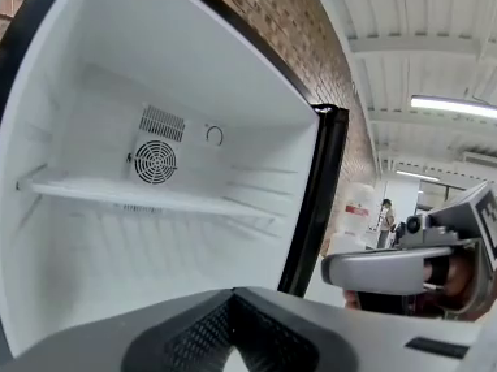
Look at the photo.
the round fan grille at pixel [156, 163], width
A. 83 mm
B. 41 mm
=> A. 83 mm
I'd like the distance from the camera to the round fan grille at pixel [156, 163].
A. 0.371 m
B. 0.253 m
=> A. 0.371 m
